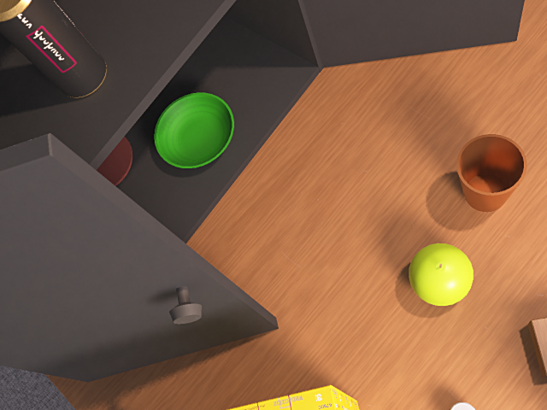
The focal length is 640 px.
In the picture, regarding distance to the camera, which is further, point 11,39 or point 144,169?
point 144,169

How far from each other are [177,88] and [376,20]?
30.2 centimetres

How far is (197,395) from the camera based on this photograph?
776mm

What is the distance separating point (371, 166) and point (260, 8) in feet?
0.83

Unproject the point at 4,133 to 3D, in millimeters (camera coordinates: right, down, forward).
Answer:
(-272, -72, 649)

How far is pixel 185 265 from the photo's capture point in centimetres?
50.4

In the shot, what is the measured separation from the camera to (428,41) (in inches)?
32.93

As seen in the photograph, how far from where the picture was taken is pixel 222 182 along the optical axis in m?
0.85

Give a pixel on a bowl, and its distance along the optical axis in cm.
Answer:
(194,130), 88.7 cm

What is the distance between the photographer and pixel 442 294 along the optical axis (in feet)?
2.29

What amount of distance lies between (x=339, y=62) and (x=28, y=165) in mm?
624

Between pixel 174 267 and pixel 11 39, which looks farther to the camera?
pixel 11 39

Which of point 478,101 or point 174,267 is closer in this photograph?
point 174,267

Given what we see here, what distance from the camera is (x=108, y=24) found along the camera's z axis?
2.191 feet

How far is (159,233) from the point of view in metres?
0.45

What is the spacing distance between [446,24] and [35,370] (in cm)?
63.3

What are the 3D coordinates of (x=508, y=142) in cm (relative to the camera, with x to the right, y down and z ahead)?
(26.0, -7.0, 71.1)

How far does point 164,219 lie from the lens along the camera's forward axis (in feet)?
2.80
